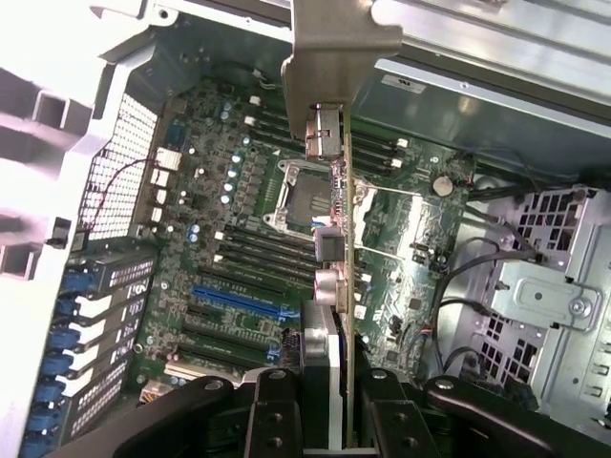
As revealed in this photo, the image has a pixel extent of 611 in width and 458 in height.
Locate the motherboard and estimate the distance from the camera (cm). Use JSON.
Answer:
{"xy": [230, 218], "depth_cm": 37.7}

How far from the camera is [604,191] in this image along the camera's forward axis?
30.6 centimetres

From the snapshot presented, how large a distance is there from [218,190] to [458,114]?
22.8 cm

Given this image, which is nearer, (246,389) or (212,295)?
(246,389)

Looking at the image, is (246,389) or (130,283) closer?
(246,389)

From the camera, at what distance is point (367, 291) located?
0.379m

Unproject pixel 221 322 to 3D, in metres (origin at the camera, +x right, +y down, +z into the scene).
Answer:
(-0.084, 0.091, 0.381)

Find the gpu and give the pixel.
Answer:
[340,239]

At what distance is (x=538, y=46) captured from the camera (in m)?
0.390

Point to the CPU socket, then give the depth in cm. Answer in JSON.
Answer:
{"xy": [299, 195], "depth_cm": 37.5}

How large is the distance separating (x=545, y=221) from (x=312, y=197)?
0.221 metres

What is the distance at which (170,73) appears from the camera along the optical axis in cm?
28.4

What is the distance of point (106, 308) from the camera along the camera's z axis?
292 millimetres

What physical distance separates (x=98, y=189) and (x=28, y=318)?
0.096 m

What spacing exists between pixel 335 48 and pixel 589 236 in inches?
12.32

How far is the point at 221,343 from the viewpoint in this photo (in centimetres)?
37.9

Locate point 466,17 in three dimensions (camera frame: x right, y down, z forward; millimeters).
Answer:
(170, -227, 391)

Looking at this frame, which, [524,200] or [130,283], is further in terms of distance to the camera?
[524,200]

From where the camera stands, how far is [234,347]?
38.1 centimetres

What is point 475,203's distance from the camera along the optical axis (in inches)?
15.53
